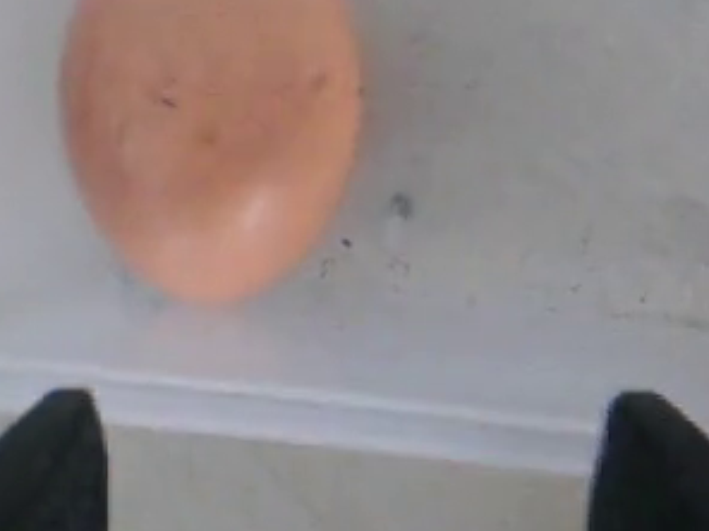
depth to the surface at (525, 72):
18.3 cm
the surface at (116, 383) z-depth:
20.3 cm
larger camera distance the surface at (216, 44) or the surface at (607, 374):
The surface at (607, 374)
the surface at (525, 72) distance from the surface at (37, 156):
8.4 cm
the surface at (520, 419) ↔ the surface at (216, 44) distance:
8.0 cm
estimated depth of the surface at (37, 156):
20.1 cm
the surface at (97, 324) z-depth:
20.3 cm
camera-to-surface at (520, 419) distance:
19.0 cm
